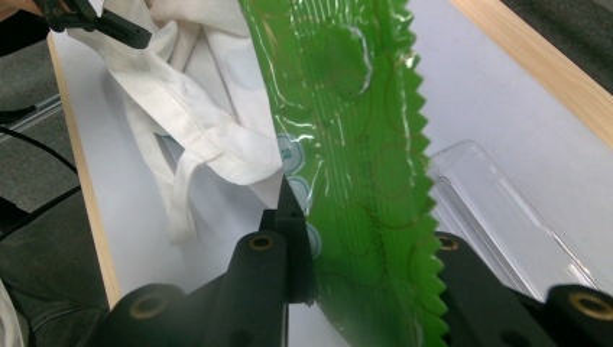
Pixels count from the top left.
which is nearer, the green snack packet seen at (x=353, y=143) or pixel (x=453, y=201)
the green snack packet seen at (x=353, y=143)
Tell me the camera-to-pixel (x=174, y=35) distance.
385 mm
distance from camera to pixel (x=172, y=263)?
325 mm
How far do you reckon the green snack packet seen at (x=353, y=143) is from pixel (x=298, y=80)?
19 mm
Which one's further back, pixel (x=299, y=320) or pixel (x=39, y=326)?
pixel (x=39, y=326)
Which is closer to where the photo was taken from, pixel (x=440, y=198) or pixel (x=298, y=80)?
pixel (x=298, y=80)
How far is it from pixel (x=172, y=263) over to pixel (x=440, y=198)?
281 mm
